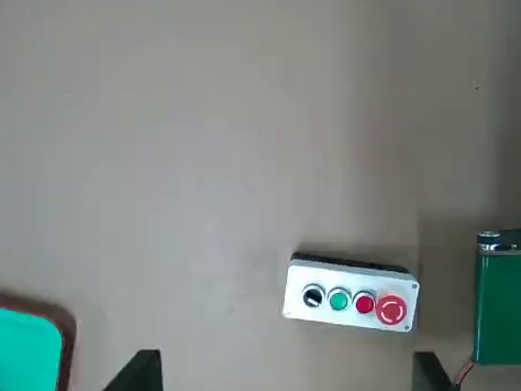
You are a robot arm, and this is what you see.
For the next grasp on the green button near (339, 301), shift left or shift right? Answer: right
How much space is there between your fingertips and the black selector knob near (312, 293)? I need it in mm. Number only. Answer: 388
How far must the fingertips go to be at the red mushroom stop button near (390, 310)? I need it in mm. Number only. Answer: 398
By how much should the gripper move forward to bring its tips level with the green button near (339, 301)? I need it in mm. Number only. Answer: 377
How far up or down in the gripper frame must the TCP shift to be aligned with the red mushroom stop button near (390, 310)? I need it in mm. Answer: down 110
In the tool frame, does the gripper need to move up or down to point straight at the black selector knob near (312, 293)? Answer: down
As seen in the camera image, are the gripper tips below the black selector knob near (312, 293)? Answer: yes
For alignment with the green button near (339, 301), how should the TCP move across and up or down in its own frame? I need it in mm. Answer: right 35, down 101
